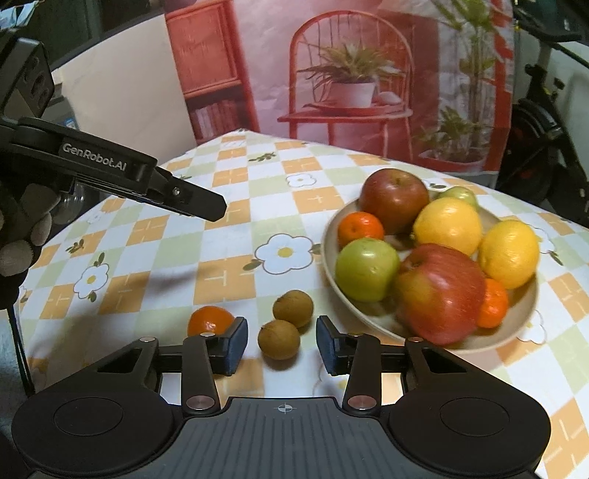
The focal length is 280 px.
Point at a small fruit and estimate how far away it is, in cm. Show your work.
Position in the image: (293, 306)
Endpoints: (276, 299), (312, 314)
Size in pixels = √((312 − 276)² + (314 − 299)²) = 39 px
True size ≈ 2.7 cm
Depth = focal length × true size / size in pixels = 280 × 2.7 / 39 = 19.4 cm
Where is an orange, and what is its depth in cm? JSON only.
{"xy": [496, 305], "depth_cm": 14.5}
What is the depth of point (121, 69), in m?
0.811
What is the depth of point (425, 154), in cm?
87.8
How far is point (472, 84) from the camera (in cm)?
66.7
